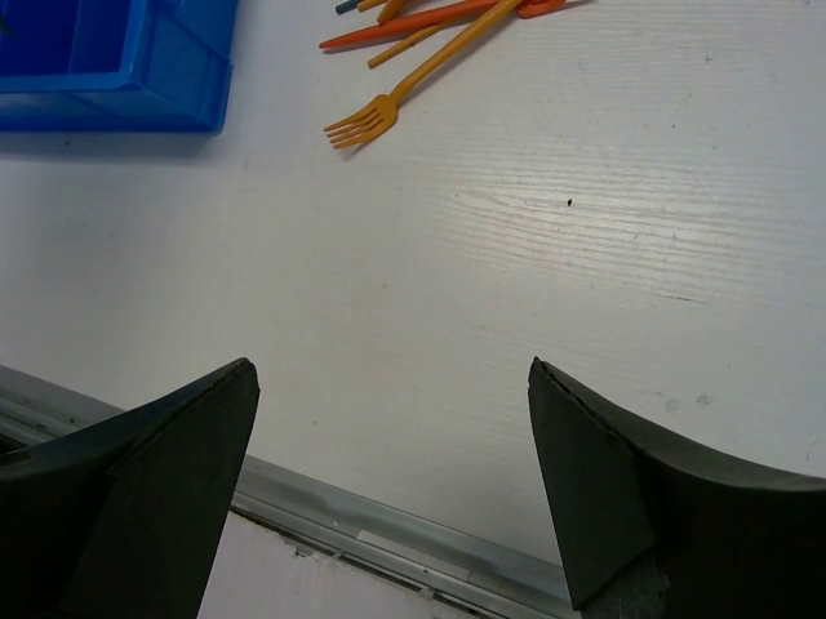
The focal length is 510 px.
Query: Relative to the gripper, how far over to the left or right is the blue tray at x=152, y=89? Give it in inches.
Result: left by 6.4 in
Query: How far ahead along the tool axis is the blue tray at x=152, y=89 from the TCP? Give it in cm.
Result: approximately 23.2 cm
